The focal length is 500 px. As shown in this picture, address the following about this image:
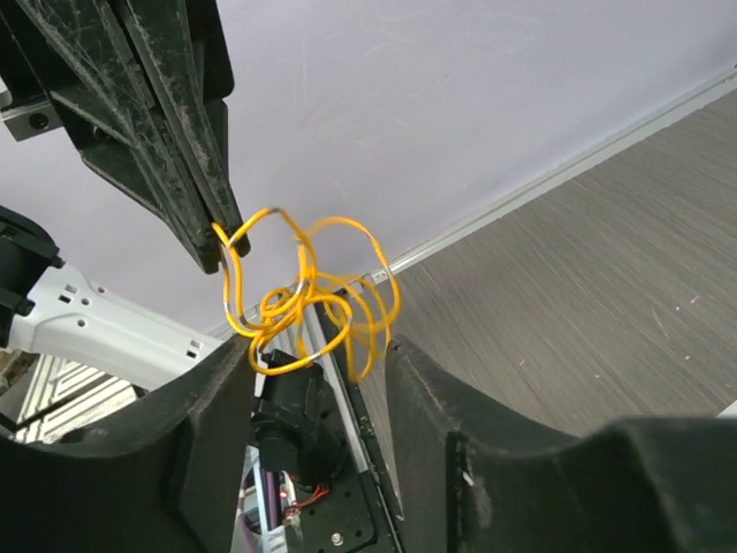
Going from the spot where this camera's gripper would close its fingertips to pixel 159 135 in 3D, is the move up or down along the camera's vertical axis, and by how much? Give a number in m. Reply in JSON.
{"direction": "up", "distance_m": 0.055}

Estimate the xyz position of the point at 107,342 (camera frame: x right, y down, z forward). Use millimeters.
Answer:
(-197, 50, 360)

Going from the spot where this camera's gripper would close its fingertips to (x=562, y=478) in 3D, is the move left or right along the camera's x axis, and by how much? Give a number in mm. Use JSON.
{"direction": "right", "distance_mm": 31}

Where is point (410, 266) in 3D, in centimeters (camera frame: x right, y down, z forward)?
(5.6, -1.3, 68.6)

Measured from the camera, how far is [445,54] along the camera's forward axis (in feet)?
2.084

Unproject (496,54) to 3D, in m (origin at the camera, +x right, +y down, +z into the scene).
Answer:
(0.164, -0.284, 0.655)

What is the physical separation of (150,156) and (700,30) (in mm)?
846

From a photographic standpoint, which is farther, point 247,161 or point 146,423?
point 247,161

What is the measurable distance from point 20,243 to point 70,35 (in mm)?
309

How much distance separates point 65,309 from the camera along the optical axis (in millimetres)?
349

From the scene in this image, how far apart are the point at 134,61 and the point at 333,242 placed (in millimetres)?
630

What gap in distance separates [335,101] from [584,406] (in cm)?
44.3

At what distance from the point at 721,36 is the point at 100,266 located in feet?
3.032

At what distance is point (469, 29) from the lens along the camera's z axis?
2.051 ft

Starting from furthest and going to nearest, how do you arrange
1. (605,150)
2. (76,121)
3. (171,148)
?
(605,150) → (76,121) → (171,148)

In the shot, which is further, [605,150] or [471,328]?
[605,150]

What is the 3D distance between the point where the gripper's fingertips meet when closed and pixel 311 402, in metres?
0.307

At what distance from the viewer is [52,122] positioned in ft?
0.524

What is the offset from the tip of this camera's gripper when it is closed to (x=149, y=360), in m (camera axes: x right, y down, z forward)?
(-0.155, 0.045, 0.225)

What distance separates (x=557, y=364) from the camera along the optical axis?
49.8cm

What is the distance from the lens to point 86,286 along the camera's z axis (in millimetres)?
370

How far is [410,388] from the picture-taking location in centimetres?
10.0

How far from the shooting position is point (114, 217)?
24.75 inches

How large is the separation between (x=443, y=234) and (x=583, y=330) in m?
0.268

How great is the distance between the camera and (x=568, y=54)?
26.90 inches

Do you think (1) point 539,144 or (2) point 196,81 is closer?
(2) point 196,81

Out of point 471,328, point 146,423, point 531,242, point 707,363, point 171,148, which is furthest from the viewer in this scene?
point 531,242
